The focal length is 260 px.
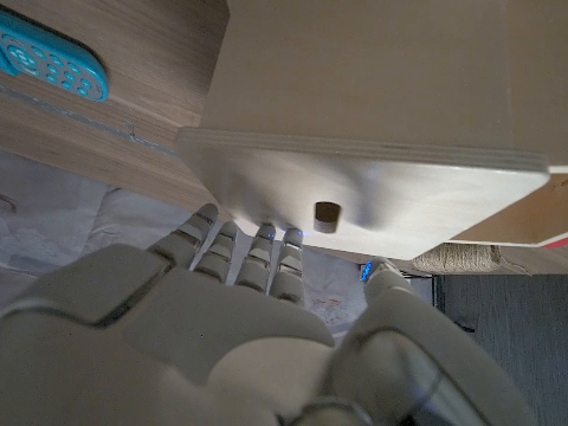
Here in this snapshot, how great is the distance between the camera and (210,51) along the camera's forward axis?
0.205 m

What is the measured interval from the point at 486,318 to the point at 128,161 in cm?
215.6

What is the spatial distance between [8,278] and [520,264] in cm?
98.7

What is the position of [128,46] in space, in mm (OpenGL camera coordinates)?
(-129, 126, -211)

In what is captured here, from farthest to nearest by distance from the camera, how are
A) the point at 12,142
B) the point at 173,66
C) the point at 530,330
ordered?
the point at 530,330 → the point at 12,142 → the point at 173,66

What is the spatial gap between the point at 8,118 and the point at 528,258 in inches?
35.04

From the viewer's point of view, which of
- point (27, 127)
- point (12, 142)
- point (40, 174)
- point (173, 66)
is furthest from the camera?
point (40, 174)

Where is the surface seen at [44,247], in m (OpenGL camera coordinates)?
(-0.470, -0.063, -0.478)

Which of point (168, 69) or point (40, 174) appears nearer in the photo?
point (168, 69)

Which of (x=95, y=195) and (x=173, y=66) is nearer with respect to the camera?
(x=173, y=66)

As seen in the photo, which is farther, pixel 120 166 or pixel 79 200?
pixel 79 200

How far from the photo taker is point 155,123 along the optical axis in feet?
1.000

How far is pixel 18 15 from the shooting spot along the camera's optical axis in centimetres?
20.2

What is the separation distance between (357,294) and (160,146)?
2.327ft

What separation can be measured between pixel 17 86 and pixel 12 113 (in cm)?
8.4

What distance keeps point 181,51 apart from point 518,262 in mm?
670

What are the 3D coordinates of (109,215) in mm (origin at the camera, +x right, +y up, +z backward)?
(-382, -6, -546)

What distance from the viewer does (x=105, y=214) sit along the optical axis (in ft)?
1.778

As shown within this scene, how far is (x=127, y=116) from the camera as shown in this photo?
302 millimetres

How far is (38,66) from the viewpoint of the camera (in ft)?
0.727

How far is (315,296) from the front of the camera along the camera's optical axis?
2.490ft

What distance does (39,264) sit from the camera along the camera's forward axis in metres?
0.469

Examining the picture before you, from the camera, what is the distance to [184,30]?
0.191 meters
